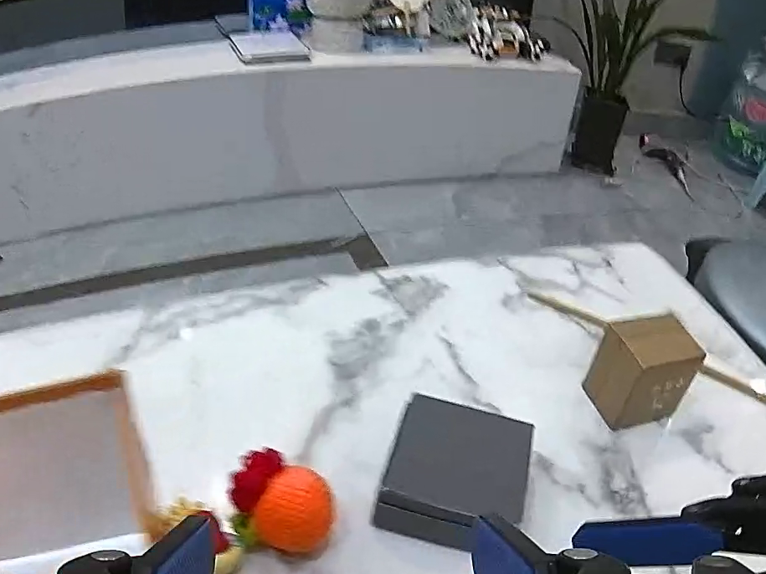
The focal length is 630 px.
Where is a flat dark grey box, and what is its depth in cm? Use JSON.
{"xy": [458, 473], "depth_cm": 31.1}
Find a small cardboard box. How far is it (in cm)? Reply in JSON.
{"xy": [646, 372], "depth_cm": 34.6}
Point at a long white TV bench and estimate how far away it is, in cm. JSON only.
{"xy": [136, 130], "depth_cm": 112.7}
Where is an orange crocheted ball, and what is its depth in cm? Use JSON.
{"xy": [295, 510], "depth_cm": 28.8}
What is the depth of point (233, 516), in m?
0.300
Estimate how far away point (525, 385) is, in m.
0.405
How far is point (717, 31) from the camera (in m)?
1.597
